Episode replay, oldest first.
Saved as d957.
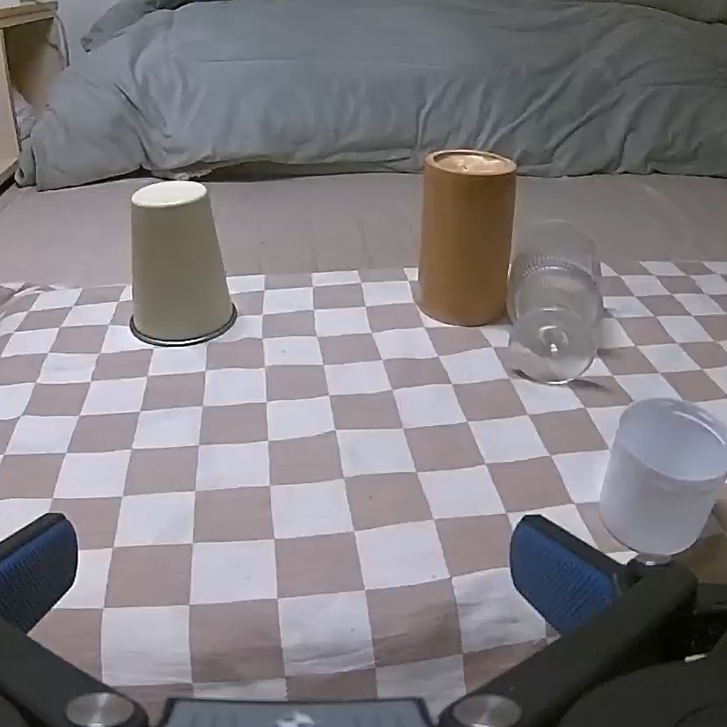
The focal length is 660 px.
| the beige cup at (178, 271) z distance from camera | 18.3 inches. |
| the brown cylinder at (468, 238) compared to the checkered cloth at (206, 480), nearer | The checkered cloth. |
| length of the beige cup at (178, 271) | 4.8 inches. |
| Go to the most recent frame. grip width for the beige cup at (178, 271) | 2.7 inches. |
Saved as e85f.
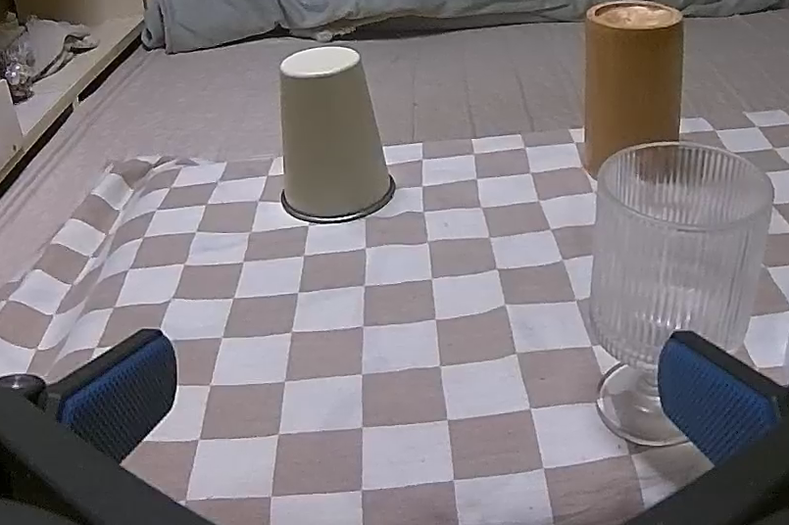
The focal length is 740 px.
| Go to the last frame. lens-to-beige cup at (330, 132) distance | 19.5 inches. |
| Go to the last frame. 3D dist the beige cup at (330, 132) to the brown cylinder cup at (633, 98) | 8.2 inches. |
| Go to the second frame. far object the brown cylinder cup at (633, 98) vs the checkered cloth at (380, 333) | The brown cylinder cup. |
